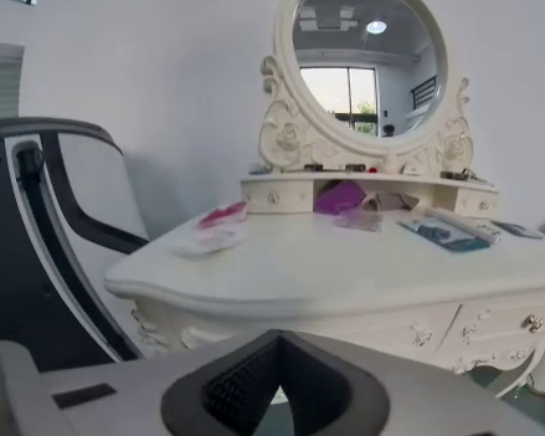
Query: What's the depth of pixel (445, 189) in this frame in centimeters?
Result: 39.0 cm.
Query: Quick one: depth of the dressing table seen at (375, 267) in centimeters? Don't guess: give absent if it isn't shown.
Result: 19.1 cm.
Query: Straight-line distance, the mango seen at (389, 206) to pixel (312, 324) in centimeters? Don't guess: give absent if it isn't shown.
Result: absent
